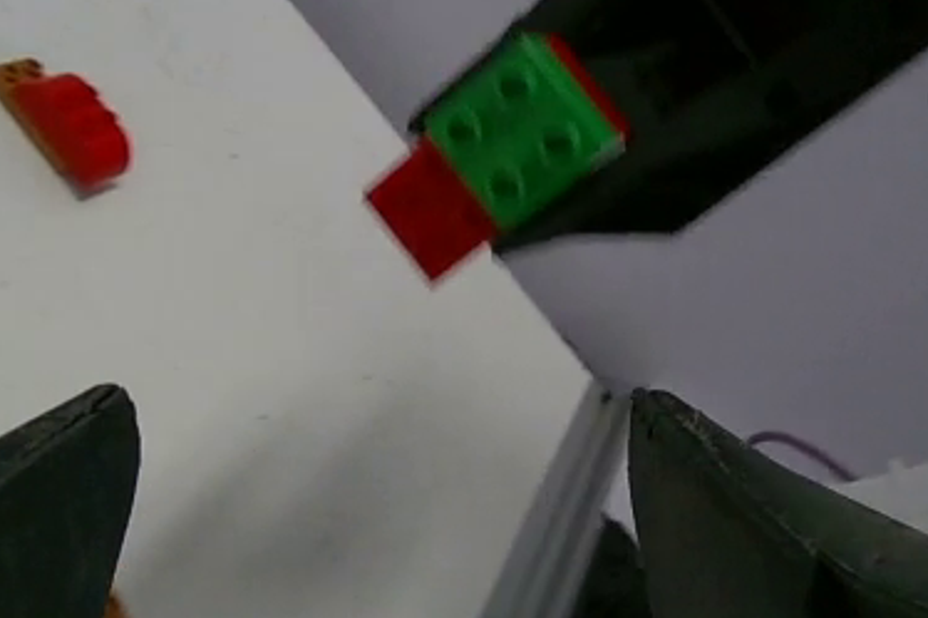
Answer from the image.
Operator: To avoid a collision with the green brick at pixel (x=522, y=130), should the gripper sidestep left or right? Answer in JSON.
Robot: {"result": "left"}
Operator: Looking at this image, would you say the red lego at pixel (x=423, y=202) sits within 5.3 cm of the gripper's fingertips in a direct line? Answer in JSON.
Robot: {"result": false}
Operator: Is 4.5 cm forward too far, in the sense that the gripper's fingertips would go past the green brick at pixel (x=522, y=130)? Answer in JSON.
Robot: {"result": false}
